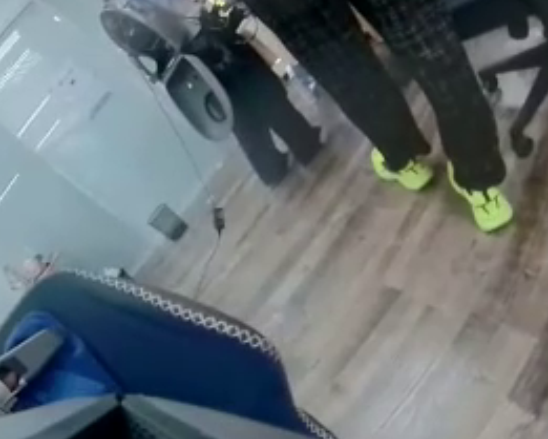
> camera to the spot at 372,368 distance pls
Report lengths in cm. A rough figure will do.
86 cm
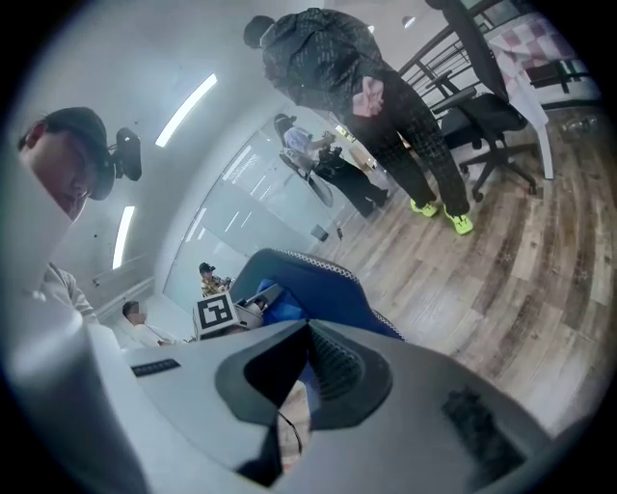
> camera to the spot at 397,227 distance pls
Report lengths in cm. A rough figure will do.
119 cm
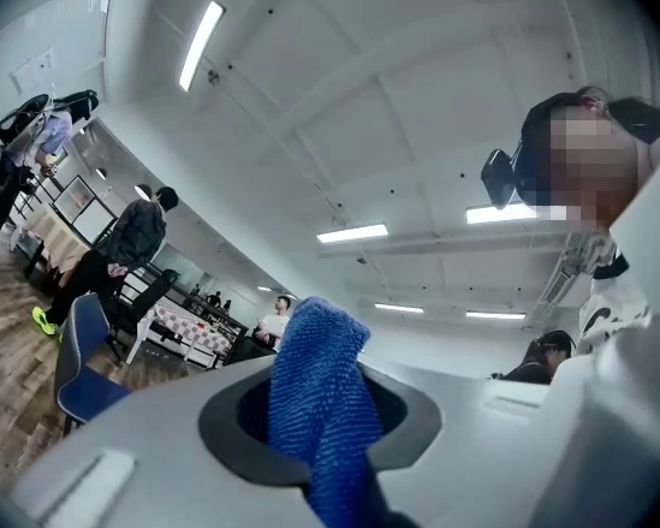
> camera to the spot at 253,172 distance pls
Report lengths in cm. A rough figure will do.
325 cm
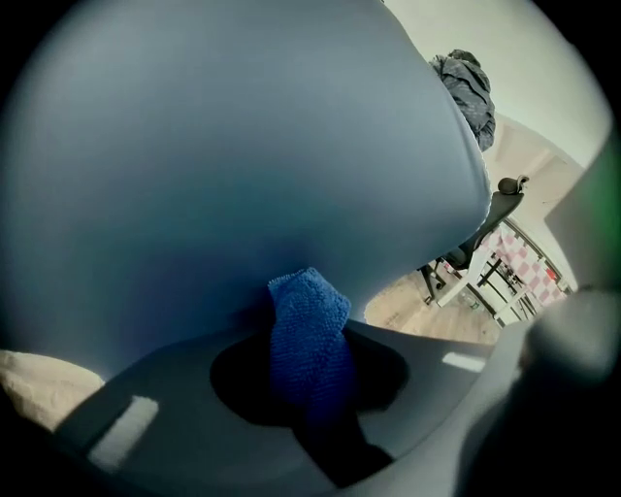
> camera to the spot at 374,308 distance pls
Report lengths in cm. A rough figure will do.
76 cm
